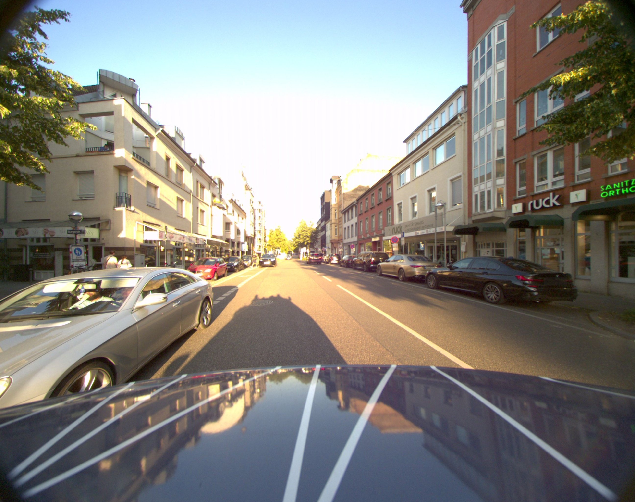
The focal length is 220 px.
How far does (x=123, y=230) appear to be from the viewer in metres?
12.7

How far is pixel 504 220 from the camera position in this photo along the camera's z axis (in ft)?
35.8

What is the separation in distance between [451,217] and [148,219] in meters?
20.1

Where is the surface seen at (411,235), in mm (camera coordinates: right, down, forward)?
(7137, -1362, 17204)

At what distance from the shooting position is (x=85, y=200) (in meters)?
13.3

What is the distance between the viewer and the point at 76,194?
13346mm

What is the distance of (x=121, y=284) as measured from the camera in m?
3.16

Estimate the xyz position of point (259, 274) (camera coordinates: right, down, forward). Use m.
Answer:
(-4.71, 1.70, 17.70)

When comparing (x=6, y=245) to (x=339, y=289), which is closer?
(x=339, y=289)

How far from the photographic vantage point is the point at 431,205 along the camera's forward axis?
1721 cm

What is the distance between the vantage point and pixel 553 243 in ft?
34.8

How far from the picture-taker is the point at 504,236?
11.1 meters

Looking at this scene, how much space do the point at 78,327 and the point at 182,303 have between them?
1.33m

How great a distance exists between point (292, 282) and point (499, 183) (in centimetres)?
1166

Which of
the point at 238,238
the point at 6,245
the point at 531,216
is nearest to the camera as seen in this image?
the point at 531,216

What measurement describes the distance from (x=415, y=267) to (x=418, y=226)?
6.28m

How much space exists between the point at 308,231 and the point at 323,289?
161 ft

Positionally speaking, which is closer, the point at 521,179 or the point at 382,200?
the point at 521,179

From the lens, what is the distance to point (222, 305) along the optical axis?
7.45 meters

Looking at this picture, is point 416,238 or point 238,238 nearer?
point 416,238

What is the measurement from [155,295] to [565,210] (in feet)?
43.4

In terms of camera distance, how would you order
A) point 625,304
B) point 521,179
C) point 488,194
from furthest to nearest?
point 488,194 > point 521,179 > point 625,304

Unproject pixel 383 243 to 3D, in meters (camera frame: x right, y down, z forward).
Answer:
(7.37, -1.19, 25.60)
